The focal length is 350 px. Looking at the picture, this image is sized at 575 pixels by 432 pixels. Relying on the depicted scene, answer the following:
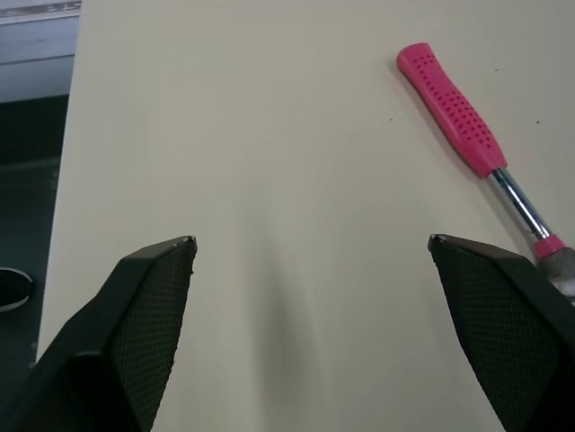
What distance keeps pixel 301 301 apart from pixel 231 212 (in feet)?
0.20

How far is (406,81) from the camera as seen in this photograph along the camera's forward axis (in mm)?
231

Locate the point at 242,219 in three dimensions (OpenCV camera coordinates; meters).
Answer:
(-0.024, 0.002, 0.194)

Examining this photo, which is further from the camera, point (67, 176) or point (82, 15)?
point (82, 15)

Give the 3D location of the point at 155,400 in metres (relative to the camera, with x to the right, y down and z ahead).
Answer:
(-0.027, 0.038, 0.073)

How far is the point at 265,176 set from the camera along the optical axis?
0.673 ft

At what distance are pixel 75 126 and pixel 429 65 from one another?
0.776ft

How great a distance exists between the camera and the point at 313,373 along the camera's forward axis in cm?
15.6

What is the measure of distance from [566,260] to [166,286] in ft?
0.61

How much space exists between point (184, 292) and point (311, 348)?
0.288 feet

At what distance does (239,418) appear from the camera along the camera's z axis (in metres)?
0.15

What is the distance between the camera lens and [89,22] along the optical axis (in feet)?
0.93

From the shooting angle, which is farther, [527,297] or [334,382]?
[334,382]

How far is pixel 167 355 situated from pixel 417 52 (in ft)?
0.76

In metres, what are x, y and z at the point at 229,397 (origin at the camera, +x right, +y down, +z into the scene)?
(-0.024, 0.079, 0.153)

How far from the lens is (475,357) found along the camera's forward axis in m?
0.08

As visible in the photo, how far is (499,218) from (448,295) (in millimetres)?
118

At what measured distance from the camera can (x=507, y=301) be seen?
0.221 ft

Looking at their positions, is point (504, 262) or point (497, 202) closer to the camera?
point (504, 262)

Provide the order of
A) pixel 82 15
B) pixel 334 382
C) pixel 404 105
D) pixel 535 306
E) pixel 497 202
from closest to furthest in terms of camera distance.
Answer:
1. pixel 535 306
2. pixel 334 382
3. pixel 497 202
4. pixel 404 105
5. pixel 82 15

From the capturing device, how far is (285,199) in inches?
7.79

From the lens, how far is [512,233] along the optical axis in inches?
7.14

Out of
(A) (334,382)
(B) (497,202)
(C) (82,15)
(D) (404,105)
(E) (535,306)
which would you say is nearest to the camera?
(E) (535,306)
